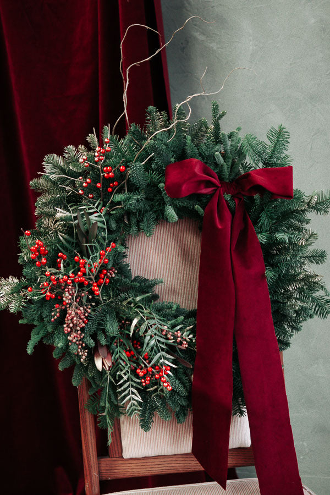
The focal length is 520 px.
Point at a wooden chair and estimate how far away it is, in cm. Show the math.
Location: (134, 465)
Opposite edges: (83, 448), (253, 465)
Apparent span = √((253 − 83)² + (465 − 448)²) = 171 px
Actual span ≈ 33.4 cm
Distance from the camera = focal length × actual span ÷ apparent span = 520 × 33.4 ÷ 171 = 101.6 cm
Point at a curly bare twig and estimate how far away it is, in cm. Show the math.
Location: (145, 59)
Opposite edges: (112, 133), (192, 15)
Apparent span = √((192 − 112)² + (133 − 15)²) = 143 px
Actual span ≈ 29.8 cm
Distance from the camera = focal length × actual span ÷ apparent span = 520 × 29.8 ÷ 143 = 108.4 cm
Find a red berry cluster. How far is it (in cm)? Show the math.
Location: (154, 374)
Opposite edges: (137, 368), (170, 383)
Apparent span = √((170 − 137)² + (383 − 368)²) = 36 px
Actual span ≈ 6.4 cm
Distance from the camera = focal length × actual span ÷ apparent span = 520 × 6.4 ÷ 36 = 92.4 cm
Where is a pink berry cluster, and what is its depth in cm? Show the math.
Location: (73, 318)
Opposite edges: (68, 286), (81, 362)
Apparent span = √((81 − 68)² + (362 − 286)²) = 77 px
Actual span ≈ 13.4 cm
Distance from the camera = focal length × actual span ÷ apparent span = 520 × 13.4 ÷ 77 = 90.5 cm
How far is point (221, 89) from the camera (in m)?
1.350
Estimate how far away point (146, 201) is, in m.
0.974
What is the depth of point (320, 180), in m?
1.362
